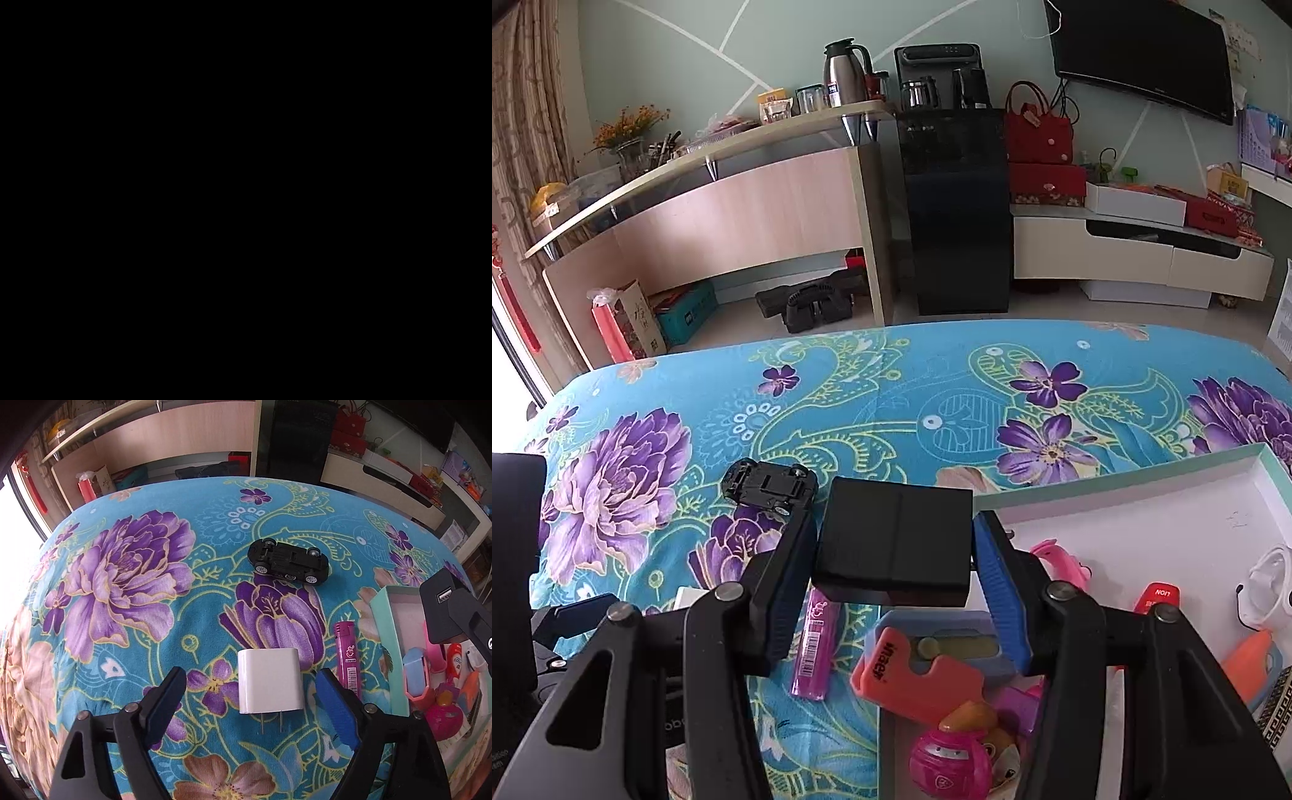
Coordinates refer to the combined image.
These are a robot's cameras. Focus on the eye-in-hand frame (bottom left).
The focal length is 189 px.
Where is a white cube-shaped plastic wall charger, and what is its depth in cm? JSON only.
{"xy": [269, 681], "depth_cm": 11.2}
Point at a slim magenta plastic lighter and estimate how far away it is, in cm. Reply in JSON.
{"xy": [349, 657], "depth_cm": 13.5}
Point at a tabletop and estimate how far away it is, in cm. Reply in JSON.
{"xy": [129, 634], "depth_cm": 14.0}
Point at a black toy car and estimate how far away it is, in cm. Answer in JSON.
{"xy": [289, 561], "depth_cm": 15.7}
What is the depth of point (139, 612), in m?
0.15
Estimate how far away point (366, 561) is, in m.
0.19
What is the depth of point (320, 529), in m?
0.21
